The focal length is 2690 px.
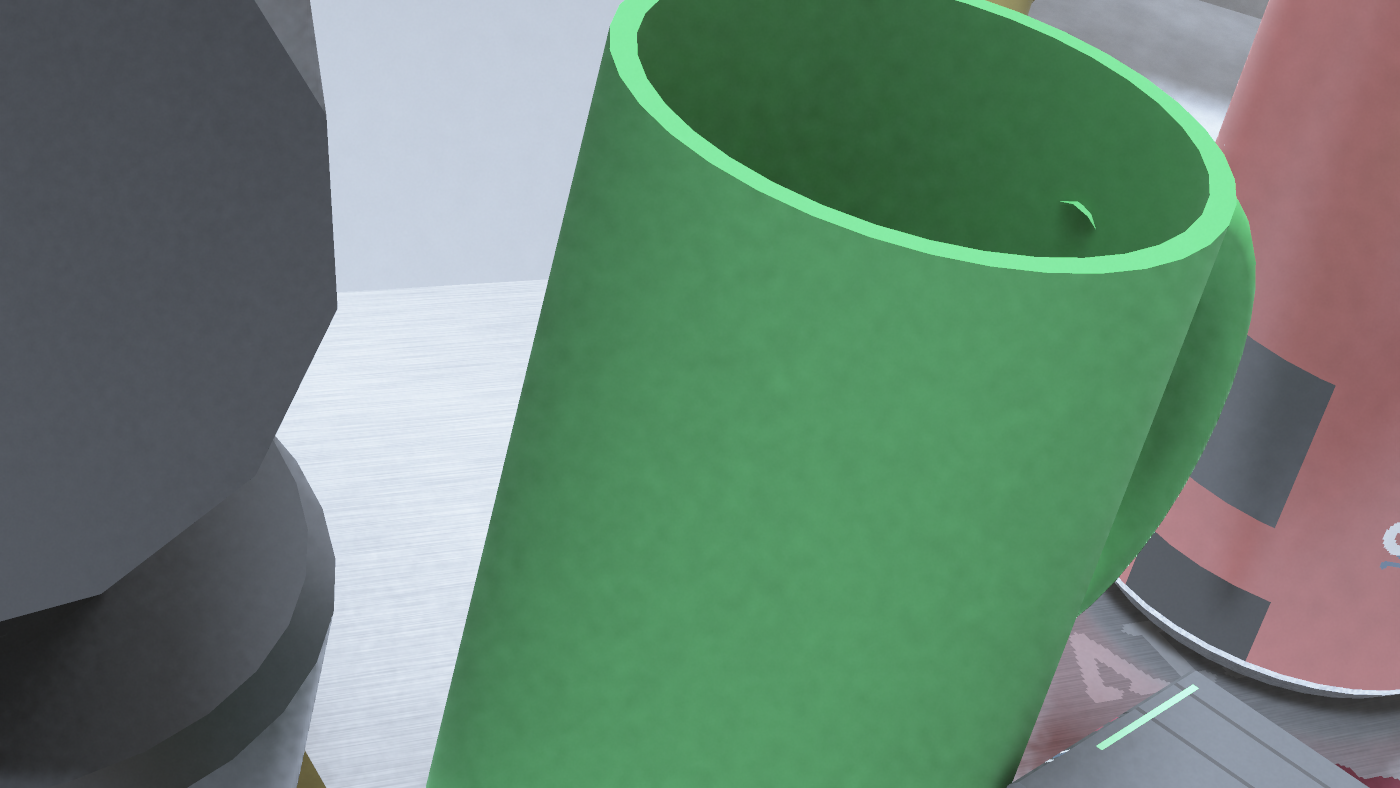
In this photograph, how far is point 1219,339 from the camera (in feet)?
1.132

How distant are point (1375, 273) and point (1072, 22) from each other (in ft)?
5.156

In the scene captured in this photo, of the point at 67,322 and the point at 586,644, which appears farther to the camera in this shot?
the point at 586,644

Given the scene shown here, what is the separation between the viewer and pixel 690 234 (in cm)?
27.0

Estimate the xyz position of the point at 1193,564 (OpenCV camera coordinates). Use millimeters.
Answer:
(74, 25, 402)

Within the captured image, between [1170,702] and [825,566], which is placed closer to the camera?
[825,566]

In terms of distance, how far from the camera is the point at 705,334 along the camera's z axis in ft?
0.893

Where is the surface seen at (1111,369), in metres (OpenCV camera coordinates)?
(0.042, -0.003, 0.275)

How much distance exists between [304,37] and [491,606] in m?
0.088

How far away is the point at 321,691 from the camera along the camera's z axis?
0.353 m

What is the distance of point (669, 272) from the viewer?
0.896ft

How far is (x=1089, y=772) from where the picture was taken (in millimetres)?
315

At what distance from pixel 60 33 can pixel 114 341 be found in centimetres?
3.1

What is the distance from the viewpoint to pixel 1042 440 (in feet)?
0.905

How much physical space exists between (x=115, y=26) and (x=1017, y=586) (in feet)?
0.376

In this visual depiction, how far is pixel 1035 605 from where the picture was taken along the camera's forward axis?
0.961 ft
